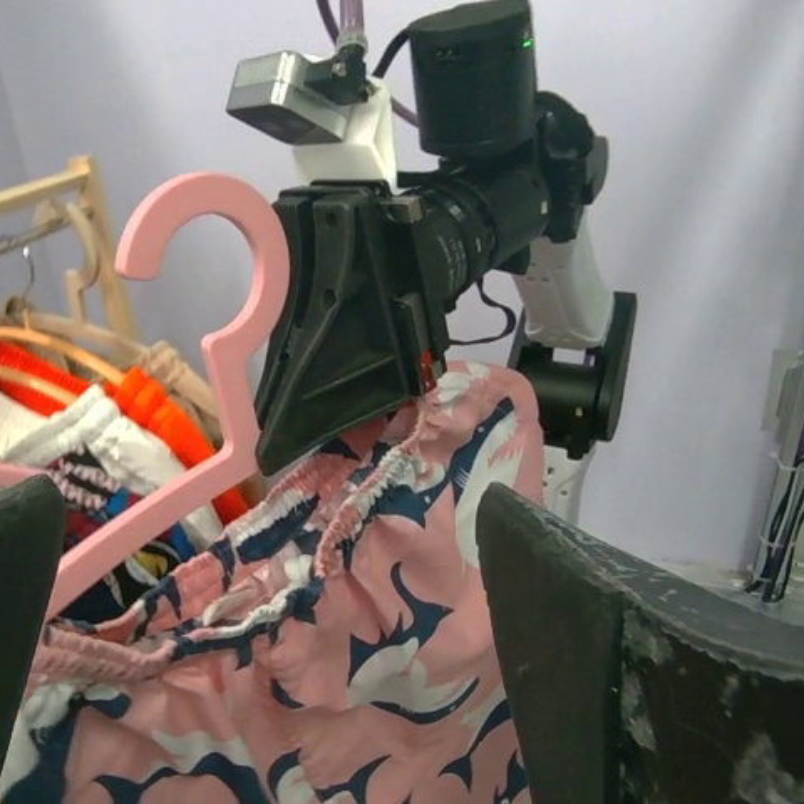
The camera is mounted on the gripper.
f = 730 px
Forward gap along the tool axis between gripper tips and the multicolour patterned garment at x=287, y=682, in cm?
3.8 cm
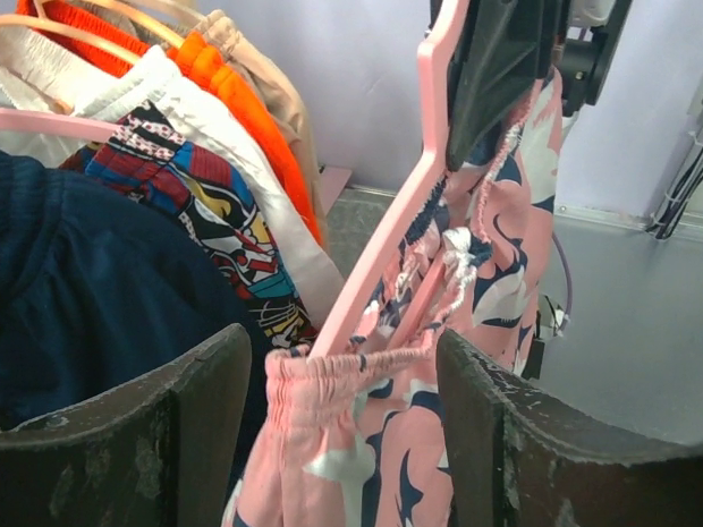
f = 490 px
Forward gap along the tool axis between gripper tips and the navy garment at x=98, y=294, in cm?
13.3 cm
